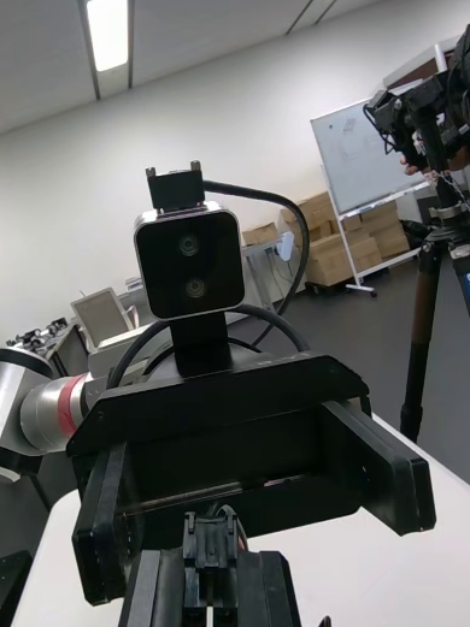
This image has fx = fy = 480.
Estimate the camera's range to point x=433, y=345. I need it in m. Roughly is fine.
2.96 m

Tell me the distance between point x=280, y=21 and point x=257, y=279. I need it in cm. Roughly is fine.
242 cm

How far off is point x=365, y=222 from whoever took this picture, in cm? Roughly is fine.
472 cm

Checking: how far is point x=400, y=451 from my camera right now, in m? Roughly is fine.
0.14 m

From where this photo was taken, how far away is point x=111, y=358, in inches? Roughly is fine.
16 in

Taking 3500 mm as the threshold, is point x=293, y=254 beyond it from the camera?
yes

